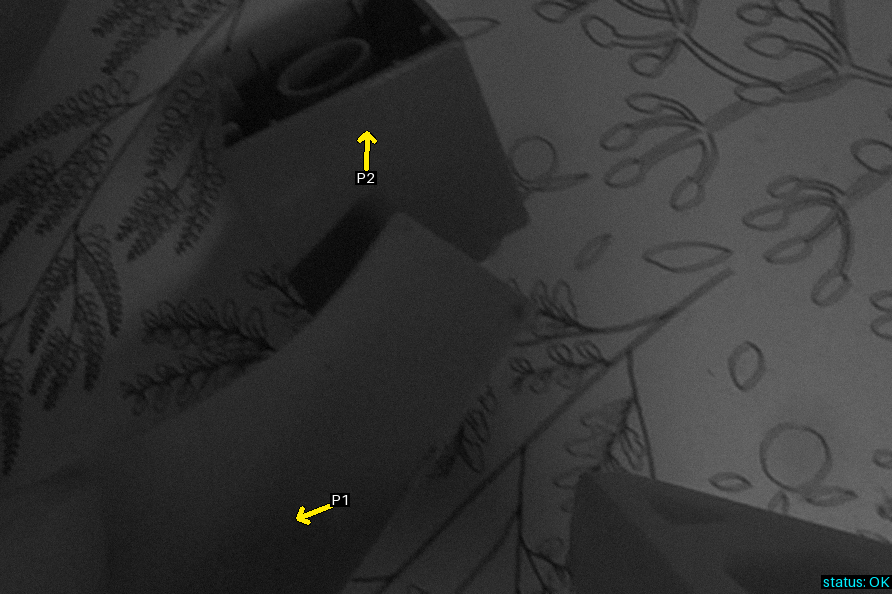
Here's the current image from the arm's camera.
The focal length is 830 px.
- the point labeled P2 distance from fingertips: 4 cm
